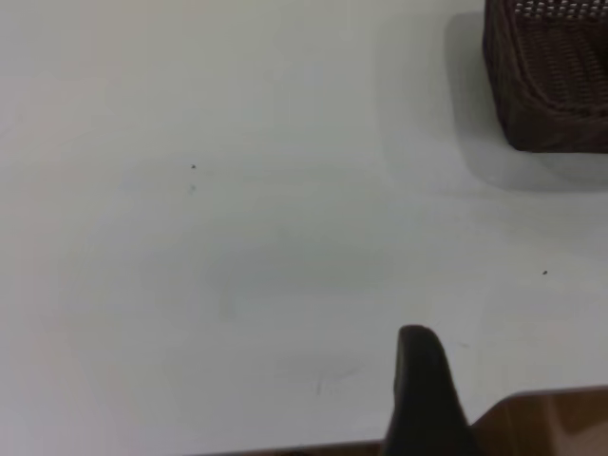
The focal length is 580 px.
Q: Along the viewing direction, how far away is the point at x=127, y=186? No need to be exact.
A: 486 millimetres.
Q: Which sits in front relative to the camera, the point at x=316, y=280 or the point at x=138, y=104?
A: Going with the point at x=316, y=280.
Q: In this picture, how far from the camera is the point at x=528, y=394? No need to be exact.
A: About 420 millimetres.
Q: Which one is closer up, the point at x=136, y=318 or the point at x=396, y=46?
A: The nearer one is the point at x=136, y=318.
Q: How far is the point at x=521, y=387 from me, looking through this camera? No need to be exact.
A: Roughly 419 millimetres.
